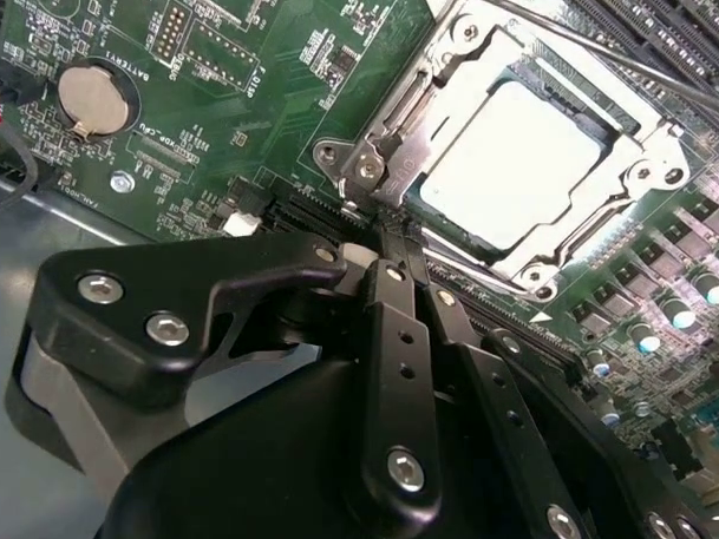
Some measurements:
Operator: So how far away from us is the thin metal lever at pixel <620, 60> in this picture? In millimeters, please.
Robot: Approximately 128 mm.
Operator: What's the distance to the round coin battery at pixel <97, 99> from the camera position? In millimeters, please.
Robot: Roughly 134 mm from the viewpoint.
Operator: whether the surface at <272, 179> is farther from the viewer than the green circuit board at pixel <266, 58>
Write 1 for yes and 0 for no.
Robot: 1
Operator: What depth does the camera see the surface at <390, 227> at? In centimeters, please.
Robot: Roughly 14.8 cm.
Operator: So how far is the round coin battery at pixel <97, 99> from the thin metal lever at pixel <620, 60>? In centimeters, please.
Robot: ~14.8 cm
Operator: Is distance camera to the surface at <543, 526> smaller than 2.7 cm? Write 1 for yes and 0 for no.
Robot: 0
